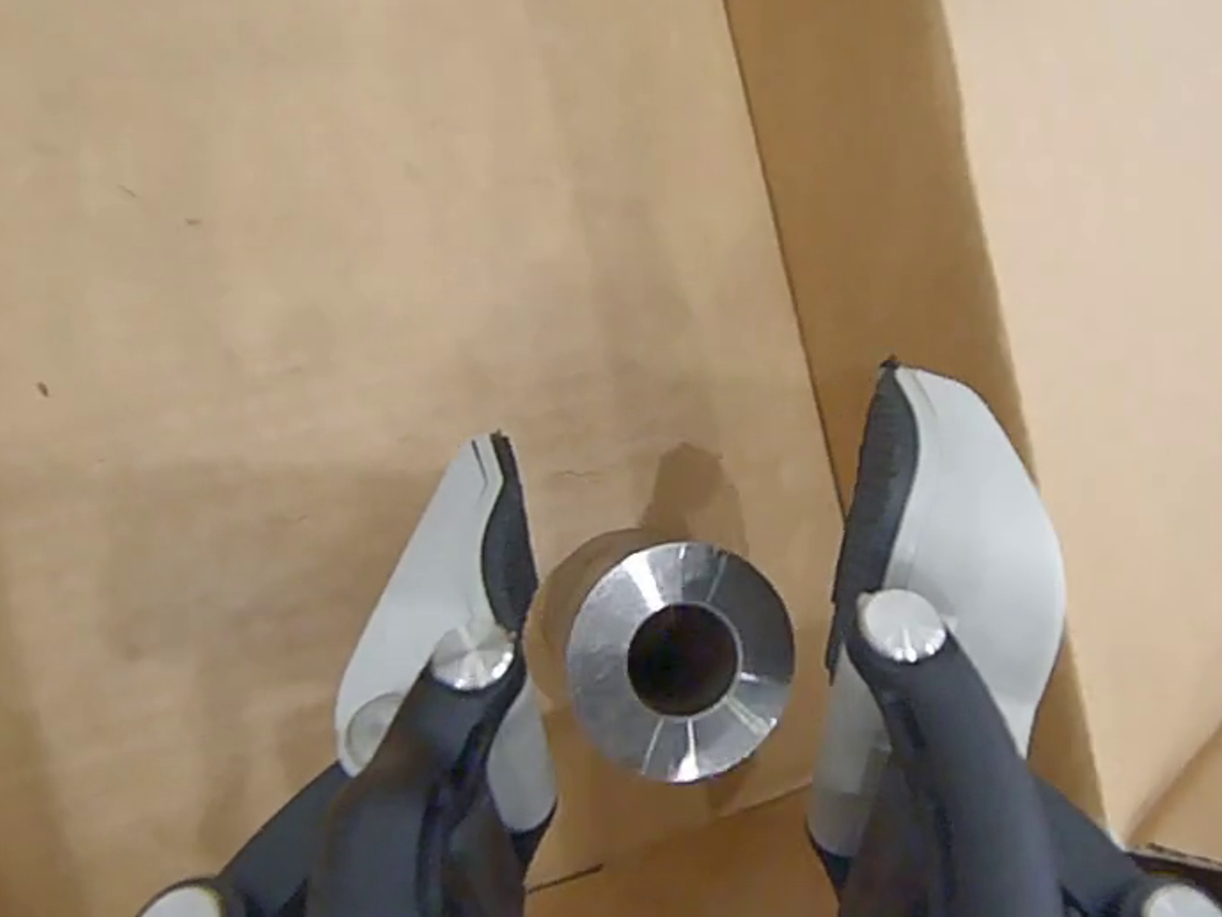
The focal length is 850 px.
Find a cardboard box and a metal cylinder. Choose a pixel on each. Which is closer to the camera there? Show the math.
Cardboard box: at (279, 22), depth ≈ 16.9 cm
Metal cylinder: at (680, 639), depth ≈ 14.2 cm
Comparison: 14.2 < 16.9
Closer to the camera: metal cylinder
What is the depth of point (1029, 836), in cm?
7.0
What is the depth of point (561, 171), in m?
0.184
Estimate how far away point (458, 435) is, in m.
0.177
